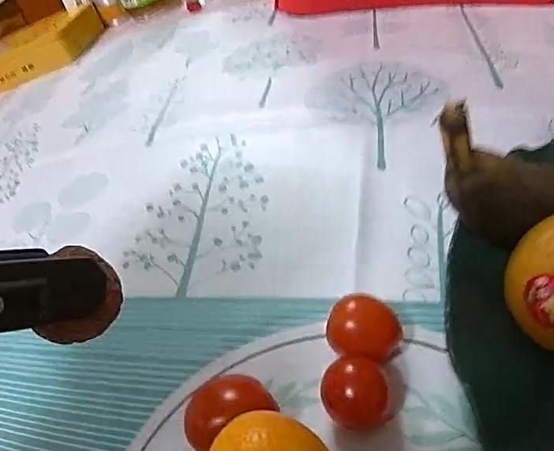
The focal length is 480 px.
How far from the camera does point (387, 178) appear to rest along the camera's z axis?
26.1 centimetres

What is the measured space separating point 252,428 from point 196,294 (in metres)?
0.14

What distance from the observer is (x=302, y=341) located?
0.20 m

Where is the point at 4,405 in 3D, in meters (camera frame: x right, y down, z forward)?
(-0.150, 0.089, 0.216)

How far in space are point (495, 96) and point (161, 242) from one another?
0.778 ft

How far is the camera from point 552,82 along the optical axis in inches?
11.85

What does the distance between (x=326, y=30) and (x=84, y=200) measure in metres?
0.25

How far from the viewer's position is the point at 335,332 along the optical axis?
0.590 ft

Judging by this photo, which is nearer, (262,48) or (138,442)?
(138,442)

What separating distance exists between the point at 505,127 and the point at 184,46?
0.31 meters

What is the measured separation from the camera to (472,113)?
28.8 cm

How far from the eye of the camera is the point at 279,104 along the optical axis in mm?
333

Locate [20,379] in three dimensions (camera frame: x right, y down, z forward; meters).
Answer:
(-0.142, 0.077, 0.225)

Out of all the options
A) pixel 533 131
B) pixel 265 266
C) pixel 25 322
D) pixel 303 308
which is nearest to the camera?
pixel 25 322

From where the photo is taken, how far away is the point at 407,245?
0.23m

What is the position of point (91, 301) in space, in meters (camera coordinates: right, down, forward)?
(-0.052, 0.019, 0.126)

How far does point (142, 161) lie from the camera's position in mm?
327

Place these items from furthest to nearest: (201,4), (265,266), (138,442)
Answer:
(201,4), (265,266), (138,442)

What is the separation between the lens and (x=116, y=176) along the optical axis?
0.32m

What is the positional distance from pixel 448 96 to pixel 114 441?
288 millimetres

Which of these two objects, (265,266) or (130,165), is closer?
(265,266)

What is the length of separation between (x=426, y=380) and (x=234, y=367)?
0.271ft

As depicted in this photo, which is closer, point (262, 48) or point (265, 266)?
point (265, 266)
